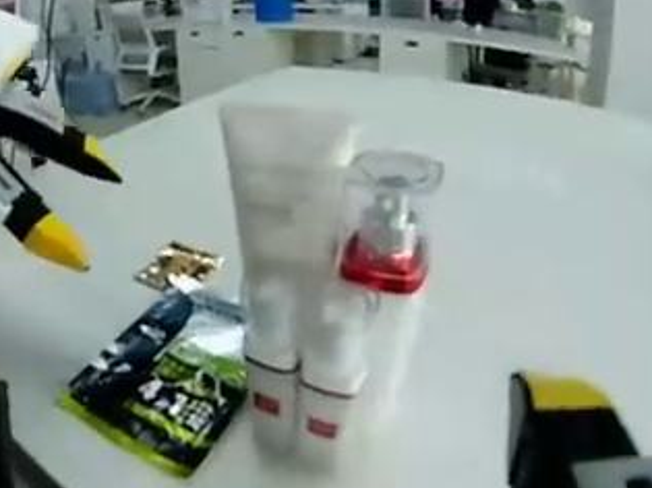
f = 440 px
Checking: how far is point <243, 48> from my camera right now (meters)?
Roughly 2.67m.

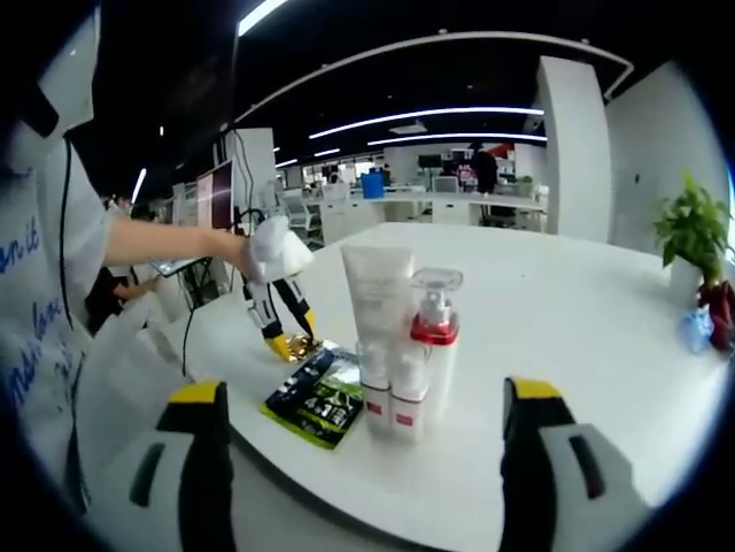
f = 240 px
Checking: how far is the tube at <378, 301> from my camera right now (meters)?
Roughly 0.19m.

